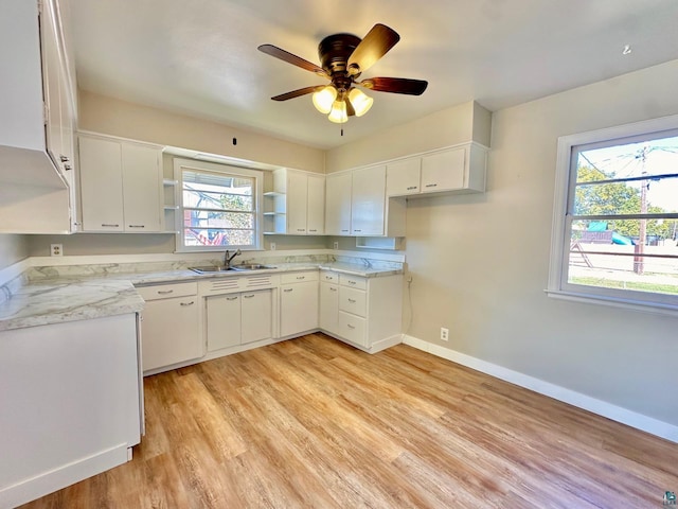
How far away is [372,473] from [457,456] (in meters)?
0.57

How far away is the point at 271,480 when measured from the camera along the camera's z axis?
168 centimetres

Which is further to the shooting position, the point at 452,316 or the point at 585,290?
the point at 452,316

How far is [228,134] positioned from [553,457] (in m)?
4.10

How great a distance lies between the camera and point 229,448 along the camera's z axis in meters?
1.93

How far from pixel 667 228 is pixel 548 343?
3.90 feet

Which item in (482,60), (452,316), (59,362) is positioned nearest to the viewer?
(59,362)

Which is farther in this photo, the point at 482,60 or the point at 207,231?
the point at 207,231

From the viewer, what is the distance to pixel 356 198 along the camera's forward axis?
3.86m

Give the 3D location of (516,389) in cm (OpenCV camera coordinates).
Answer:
(160, 122, 269)

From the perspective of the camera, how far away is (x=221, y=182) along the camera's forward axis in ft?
12.4

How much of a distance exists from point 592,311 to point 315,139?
11.4ft

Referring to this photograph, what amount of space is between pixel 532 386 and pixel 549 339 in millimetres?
458

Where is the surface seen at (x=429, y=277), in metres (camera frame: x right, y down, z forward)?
(1.05, 0.26, 3.47)

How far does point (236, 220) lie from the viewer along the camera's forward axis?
3906 millimetres

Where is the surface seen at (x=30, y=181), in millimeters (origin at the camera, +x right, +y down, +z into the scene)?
(-1680, -395, 1627)

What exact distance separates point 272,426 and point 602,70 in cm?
349

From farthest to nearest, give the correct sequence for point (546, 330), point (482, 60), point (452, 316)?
1. point (452, 316)
2. point (546, 330)
3. point (482, 60)

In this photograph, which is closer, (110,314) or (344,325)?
(110,314)

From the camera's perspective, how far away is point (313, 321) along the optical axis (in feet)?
13.0

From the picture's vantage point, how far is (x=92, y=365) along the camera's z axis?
1.67m

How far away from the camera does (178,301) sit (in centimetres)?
290

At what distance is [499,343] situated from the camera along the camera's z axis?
291 centimetres
